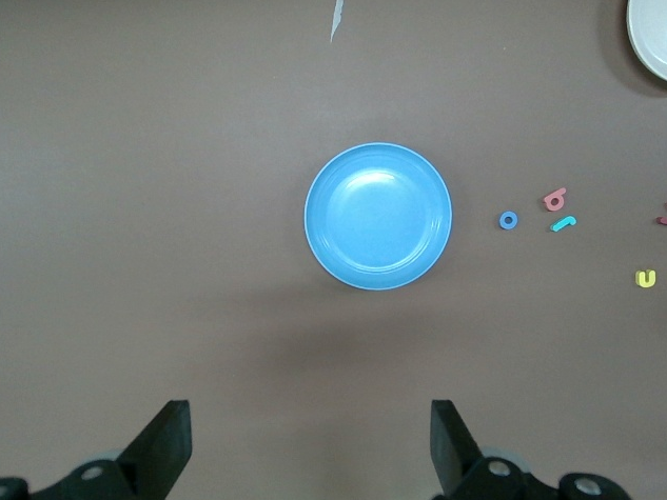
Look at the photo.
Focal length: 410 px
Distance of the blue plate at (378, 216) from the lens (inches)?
22.3in.

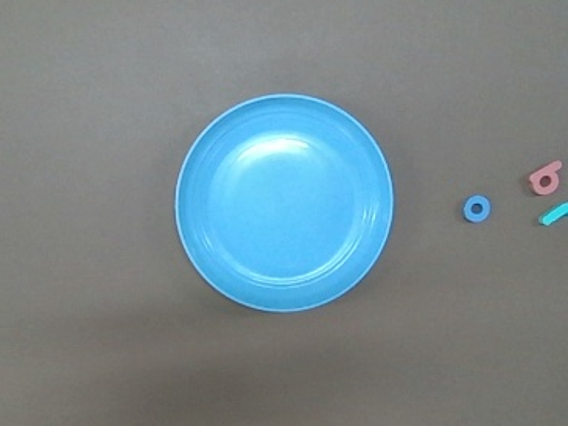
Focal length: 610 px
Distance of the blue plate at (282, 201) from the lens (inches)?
22.5in.

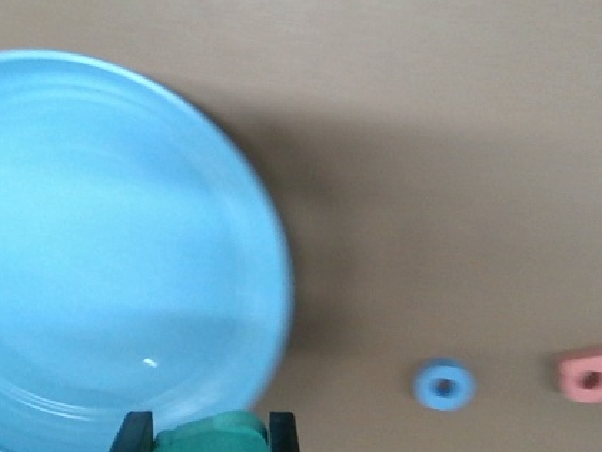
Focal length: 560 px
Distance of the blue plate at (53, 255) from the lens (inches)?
9.7in.

